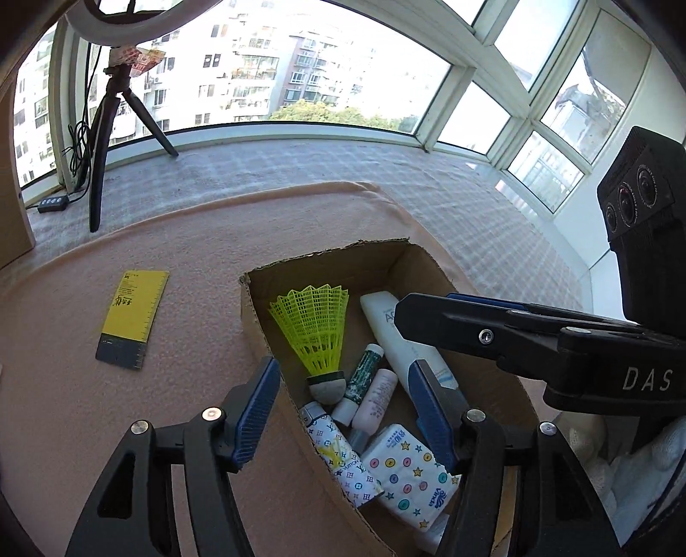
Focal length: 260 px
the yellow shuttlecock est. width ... 0.047 m.
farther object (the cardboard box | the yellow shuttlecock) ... The cardboard box.
